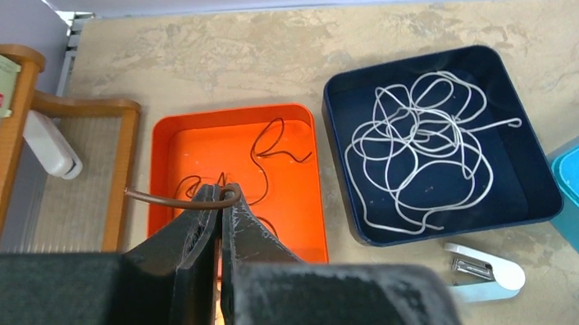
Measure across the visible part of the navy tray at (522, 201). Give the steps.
Actual size ≈ 19.2 cm
Opposite edges: (421, 56), (459, 233)
Size in pixels = √((459 - 421)² + (233 - 56)²) = 181 px
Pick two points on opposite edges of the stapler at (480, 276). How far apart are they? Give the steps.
Actual size ≈ 4.7 cm
Opposite edges: (473, 302), (487, 254)
Size in pixels = √((487 - 473)² + (302 - 254)²) = 50 px
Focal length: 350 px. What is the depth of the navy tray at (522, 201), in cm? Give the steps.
Depth = focal length · actual size / size in pixels = 350 · 19.2 / 181 = 37.1 cm
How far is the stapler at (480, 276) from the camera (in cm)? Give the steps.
Depth = focal length · actual size / size in pixels = 350 · 4.7 / 50 = 32.9 cm
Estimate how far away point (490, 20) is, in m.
0.434
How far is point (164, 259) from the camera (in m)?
0.072
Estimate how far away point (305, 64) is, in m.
0.461
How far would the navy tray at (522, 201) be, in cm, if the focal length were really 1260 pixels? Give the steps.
Depth = focal length · actual size / size in pixels = 1260 · 19.2 / 181 = 133.7 cm
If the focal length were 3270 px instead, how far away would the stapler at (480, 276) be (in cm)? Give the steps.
Depth = focal length · actual size / size in pixels = 3270 · 4.7 / 50 = 307.4 cm
